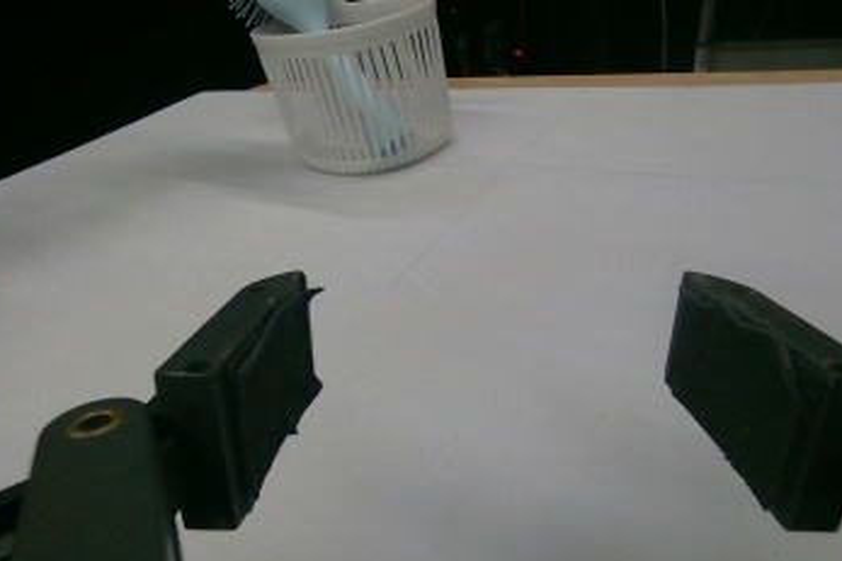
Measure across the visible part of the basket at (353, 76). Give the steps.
True size ≈ 11.4 cm
Edge pixels: (281, 112), (440, 59)
Apparent size = √((440 - 281)² + (112 - 59)²) = 168 px
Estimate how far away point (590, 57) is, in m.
1.62
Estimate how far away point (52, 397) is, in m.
0.23
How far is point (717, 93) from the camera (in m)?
0.37
